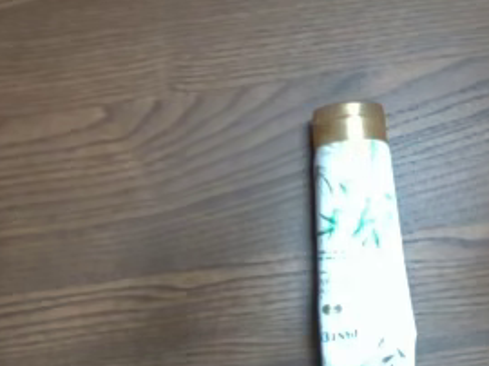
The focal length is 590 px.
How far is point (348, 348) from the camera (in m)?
0.351
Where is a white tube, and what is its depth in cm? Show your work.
Location: (364, 296)
Edge pixels: (319, 273), (404, 270)
Apparent span = √((404 − 319)² + (273 − 270)²) = 85 px
True span ≈ 5.3 cm
Depth = focal length × true span / apparent span = 590 × 5.3 / 85 = 36.8 cm
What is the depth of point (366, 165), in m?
0.366
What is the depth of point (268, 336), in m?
0.393
